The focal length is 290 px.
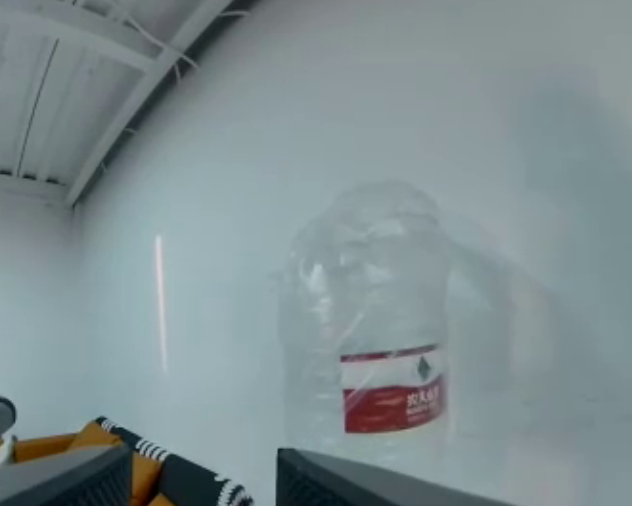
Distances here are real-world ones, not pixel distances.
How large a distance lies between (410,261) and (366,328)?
11.2 cm

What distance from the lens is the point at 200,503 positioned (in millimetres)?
771

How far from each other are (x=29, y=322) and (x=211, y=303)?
205.2cm

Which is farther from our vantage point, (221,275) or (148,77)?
(148,77)

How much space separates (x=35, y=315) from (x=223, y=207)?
7.054ft

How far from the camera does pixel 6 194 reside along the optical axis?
1734 mm

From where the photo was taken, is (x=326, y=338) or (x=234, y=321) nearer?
(x=326, y=338)

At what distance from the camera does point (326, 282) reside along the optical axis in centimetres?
40.5

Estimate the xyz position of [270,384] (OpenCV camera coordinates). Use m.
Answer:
(-0.129, 0.430, 0.892)

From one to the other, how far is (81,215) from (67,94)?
129.2cm

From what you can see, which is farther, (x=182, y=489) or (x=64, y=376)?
(x=64, y=376)

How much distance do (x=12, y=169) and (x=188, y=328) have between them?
101.88 inches

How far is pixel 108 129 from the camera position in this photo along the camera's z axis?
1665mm

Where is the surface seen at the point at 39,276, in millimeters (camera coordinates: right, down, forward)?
(-2422, 120, 1801)

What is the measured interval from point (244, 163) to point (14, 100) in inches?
73.80

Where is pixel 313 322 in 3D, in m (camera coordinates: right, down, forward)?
(-0.001, 0.095, 0.401)

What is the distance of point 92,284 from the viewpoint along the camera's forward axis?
186.6 cm

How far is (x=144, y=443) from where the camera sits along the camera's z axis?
111.3 centimetres

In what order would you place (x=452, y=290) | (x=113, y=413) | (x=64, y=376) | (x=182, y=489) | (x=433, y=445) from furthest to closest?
(x=64, y=376), (x=113, y=413), (x=182, y=489), (x=452, y=290), (x=433, y=445)

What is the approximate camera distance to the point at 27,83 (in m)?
1.195

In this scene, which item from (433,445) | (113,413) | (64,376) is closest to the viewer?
(433,445)

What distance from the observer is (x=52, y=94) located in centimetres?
137.9

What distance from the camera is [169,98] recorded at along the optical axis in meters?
1.619
